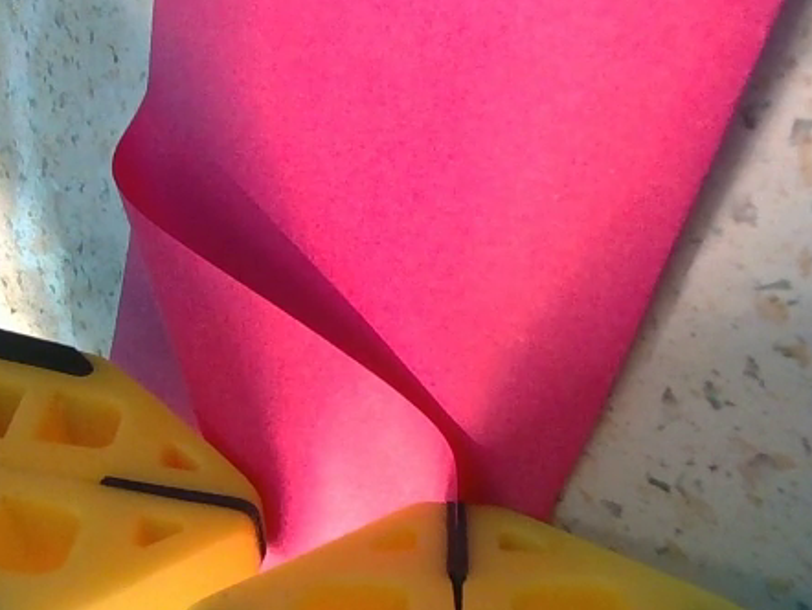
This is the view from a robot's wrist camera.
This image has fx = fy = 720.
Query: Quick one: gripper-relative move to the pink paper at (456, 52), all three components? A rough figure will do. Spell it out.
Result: Left by zero centimetres, up by six centimetres and forward by one centimetre.
